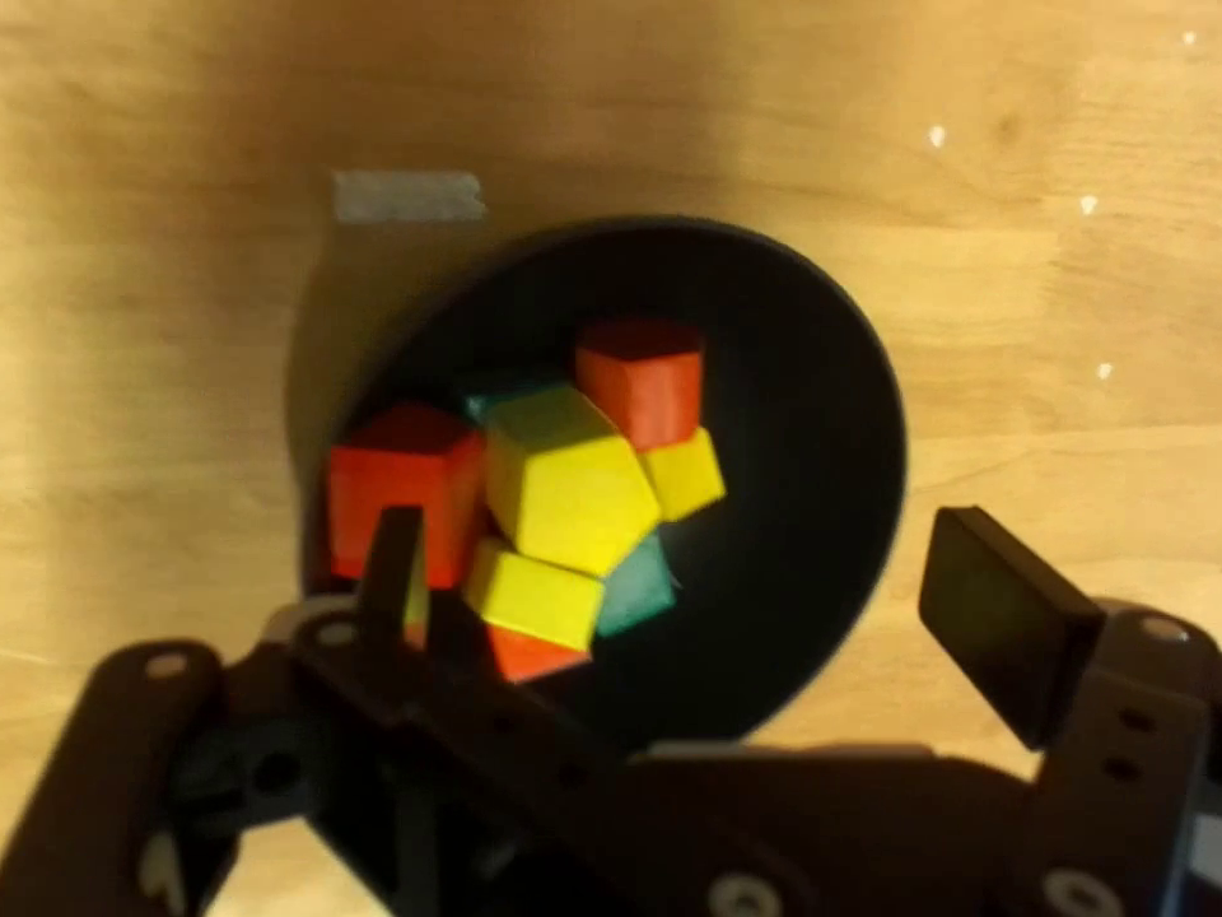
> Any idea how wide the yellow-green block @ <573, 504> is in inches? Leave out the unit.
1.5
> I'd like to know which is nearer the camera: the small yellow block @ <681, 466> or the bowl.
small yellow block
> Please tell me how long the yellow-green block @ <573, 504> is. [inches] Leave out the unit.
2.1
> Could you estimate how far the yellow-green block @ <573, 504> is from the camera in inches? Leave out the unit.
9.1
